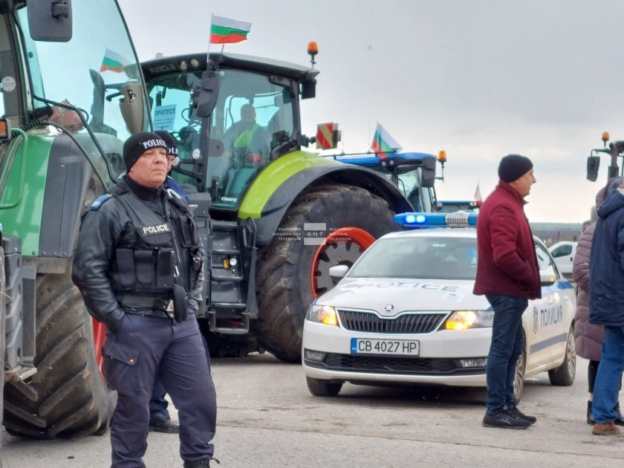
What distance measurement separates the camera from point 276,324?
10797 mm

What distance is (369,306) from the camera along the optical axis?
8.71m

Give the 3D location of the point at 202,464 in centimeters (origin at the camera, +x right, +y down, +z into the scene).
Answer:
(-48, 102, 500)

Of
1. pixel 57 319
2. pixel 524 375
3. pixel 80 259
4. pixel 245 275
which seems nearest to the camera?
pixel 80 259

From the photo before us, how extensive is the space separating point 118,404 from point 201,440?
0.40 m

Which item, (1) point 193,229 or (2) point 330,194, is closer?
(1) point 193,229

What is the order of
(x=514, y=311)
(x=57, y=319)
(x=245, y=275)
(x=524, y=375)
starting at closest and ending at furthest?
1. (x=57, y=319)
2. (x=514, y=311)
3. (x=524, y=375)
4. (x=245, y=275)

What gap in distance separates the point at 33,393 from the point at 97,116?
1.82 meters

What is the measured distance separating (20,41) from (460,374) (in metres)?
4.00

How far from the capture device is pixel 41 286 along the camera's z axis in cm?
596

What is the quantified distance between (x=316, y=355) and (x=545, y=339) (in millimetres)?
2069

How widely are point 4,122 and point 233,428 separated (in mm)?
2422

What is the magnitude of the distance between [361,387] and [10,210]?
4.72m

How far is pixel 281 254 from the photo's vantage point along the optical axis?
10.9 meters

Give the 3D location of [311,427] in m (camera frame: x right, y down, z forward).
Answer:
(0.00, 1.25, 7.29)

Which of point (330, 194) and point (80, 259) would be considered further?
point (330, 194)

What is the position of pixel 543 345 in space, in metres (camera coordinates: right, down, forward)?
(1.94, 0.93, 9.47)

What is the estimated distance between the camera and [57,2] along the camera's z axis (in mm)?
5504

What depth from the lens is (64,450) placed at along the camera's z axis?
623 cm

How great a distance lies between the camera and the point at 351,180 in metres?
12.3

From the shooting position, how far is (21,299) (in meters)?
5.44

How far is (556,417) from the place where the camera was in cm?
818

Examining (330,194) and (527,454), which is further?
(330,194)
